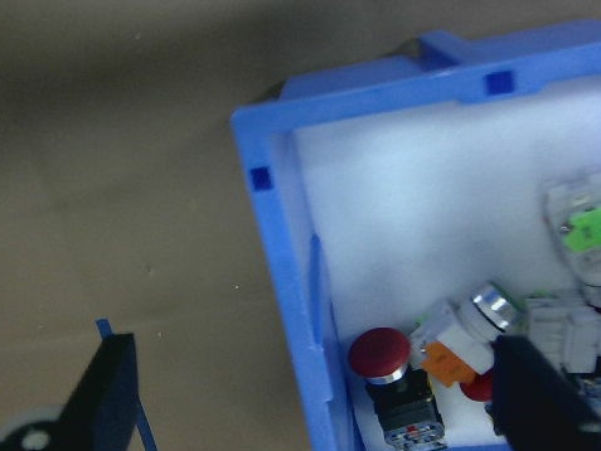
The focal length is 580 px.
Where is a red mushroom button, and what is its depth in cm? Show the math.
Position in the image: (379, 354)
Endpoints: (349, 363), (408, 343)
Size in the image = √((408 - 349)² + (363 - 343)²) = 62 px
Real size ≈ 3.9 cm
Distance from the camera = focal length · real size / size in the image = 580 · 3.9 / 62 = 36.5 cm
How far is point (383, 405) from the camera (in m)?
0.353
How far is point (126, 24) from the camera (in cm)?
36.2
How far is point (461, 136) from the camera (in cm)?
33.2
